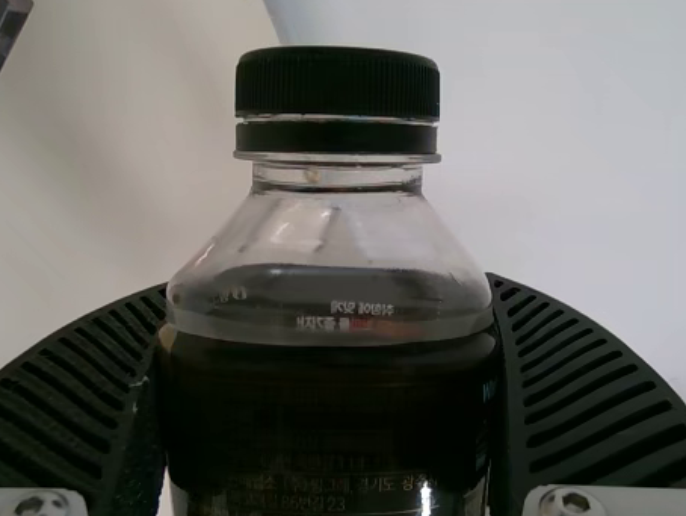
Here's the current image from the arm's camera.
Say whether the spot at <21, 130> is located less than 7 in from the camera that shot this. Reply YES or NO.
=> NO.
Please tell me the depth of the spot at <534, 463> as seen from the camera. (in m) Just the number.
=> 0.077
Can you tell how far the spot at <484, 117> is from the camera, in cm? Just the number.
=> 65.6
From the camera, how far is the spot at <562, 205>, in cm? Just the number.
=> 71.7
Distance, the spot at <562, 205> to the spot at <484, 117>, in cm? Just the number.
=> 15.8
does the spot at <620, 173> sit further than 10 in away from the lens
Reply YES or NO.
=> YES.
